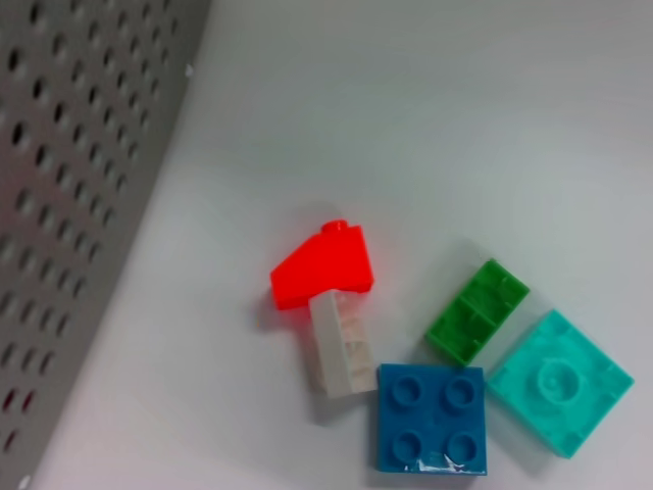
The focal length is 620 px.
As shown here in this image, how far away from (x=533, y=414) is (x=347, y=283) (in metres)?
0.066

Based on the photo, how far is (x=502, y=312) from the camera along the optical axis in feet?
0.630

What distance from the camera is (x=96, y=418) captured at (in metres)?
0.193

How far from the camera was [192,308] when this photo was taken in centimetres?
20.2

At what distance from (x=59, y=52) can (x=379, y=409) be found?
0.417 ft

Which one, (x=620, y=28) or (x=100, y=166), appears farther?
(x=620, y=28)

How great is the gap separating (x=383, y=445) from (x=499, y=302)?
0.056m

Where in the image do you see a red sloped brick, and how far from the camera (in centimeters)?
(322, 267), 19.1 centimeters

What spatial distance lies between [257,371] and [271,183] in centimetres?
6.3

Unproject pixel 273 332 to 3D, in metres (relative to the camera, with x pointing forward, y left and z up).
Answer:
(0.200, 0.015, -0.027)

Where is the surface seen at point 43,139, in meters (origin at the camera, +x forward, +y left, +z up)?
(0.128, 0.056, 0.022)

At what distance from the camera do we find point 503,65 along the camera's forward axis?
22.3 cm

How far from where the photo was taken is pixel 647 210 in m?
0.210

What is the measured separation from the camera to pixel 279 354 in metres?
0.198

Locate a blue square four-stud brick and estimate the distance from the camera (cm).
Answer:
(433,419), 18.4 cm

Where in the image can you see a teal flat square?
(557, 381)

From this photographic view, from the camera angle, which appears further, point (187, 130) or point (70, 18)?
point (187, 130)

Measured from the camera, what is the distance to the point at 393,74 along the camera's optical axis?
0.222 meters

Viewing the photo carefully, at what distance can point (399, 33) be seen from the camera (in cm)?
22.6

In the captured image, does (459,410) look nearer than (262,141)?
Yes

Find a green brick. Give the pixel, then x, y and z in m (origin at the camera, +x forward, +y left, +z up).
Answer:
(475, 310), at (0.189, -0.047, -0.019)
